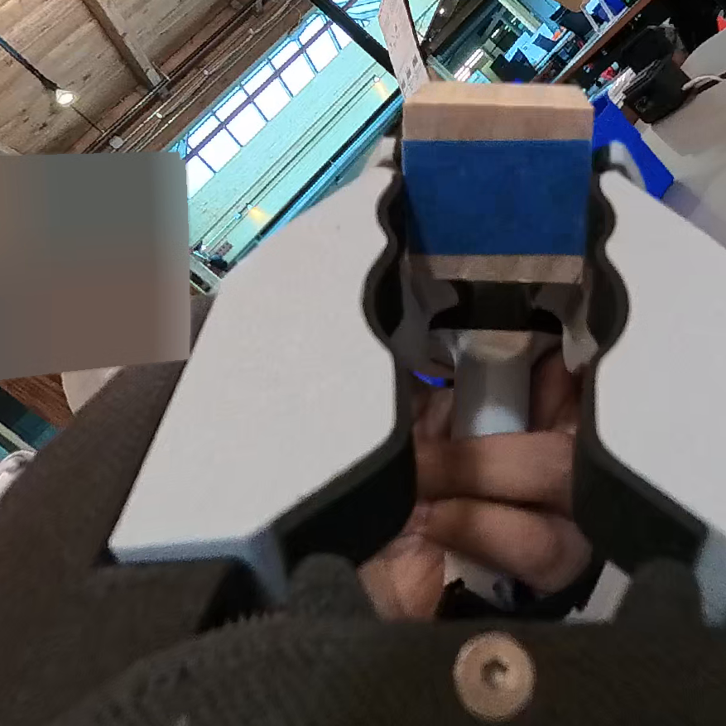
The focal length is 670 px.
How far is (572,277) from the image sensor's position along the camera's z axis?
134 mm

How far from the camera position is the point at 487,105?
0.408 ft

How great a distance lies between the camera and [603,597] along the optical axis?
290mm

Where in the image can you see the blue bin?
(651, 168)

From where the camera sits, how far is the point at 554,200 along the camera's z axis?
128 millimetres

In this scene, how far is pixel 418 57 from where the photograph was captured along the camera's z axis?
1.244m

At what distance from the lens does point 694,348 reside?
81 millimetres

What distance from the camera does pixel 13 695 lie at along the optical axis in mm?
66
